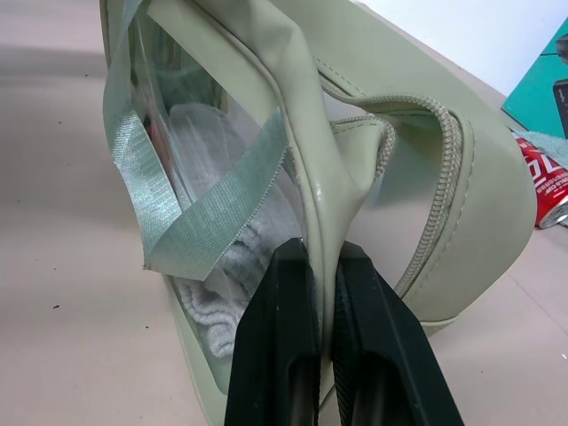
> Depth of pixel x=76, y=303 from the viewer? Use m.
0.190 m.
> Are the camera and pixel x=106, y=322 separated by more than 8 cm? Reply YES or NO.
YES.
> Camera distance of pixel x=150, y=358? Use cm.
17.8 cm.
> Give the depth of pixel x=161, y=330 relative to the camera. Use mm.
189 mm.
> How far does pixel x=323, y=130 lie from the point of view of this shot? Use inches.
3.3 in.
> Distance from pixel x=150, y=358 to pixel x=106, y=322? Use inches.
1.3 in.
